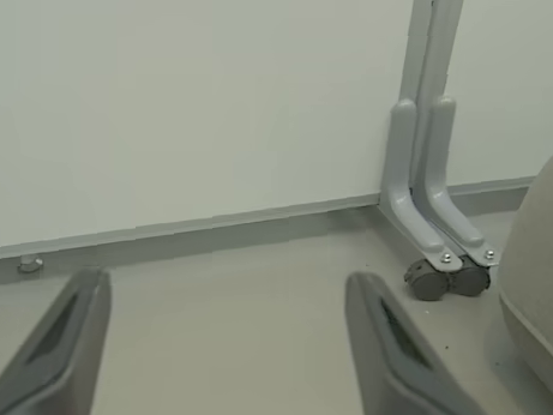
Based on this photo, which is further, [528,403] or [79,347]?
[528,403]

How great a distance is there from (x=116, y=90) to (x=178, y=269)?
298 mm

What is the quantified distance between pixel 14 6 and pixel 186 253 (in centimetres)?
44.6

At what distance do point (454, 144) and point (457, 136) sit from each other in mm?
14

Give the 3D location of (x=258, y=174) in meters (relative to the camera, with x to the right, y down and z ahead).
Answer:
(-0.028, -0.050, 0.896)

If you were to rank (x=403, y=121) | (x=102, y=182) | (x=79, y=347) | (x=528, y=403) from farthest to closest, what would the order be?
(x=403, y=121)
(x=102, y=182)
(x=528, y=403)
(x=79, y=347)

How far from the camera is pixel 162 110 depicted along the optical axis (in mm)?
798

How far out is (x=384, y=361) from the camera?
86 mm

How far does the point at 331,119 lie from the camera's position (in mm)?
893

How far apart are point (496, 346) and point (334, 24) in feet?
1.58

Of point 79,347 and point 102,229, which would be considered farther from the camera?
point 102,229

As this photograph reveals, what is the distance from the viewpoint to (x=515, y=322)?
0.69 m

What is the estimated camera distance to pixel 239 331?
793mm

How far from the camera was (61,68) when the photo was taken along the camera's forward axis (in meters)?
0.73

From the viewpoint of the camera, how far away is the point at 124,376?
713mm

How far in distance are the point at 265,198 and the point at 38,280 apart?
37.6 centimetres

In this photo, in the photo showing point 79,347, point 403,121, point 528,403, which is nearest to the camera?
point 79,347

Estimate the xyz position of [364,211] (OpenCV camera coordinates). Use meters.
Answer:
(0.154, 0.009, 1.068)

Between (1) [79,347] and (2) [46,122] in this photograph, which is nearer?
(1) [79,347]

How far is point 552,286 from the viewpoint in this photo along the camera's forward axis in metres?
0.62

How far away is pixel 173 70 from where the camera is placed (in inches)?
30.57

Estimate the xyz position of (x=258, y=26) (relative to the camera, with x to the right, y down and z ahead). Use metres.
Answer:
(-0.025, -0.236, 0.791)

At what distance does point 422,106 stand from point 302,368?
1.463ft
